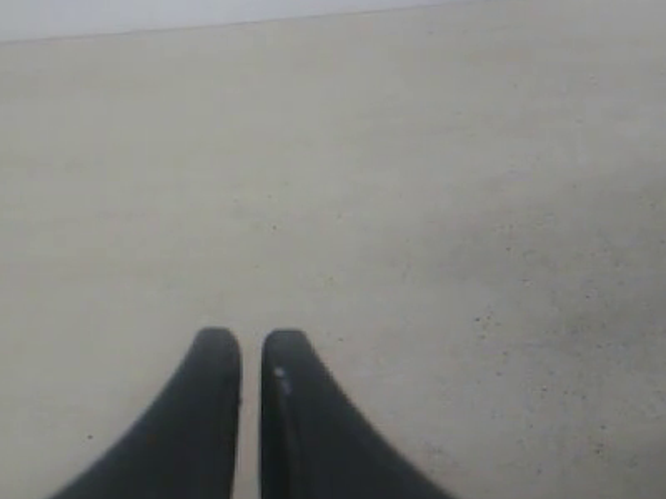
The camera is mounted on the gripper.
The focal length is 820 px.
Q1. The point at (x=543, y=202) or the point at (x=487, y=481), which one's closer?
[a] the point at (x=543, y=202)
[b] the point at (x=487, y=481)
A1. b

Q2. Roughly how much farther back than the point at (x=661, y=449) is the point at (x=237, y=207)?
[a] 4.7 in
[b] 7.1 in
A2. a

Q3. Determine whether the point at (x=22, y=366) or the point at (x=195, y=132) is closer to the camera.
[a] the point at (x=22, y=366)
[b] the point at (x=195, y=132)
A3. a

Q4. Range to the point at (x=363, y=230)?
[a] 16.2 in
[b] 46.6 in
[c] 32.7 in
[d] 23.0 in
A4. a

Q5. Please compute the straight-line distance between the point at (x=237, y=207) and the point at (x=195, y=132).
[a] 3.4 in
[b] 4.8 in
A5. a

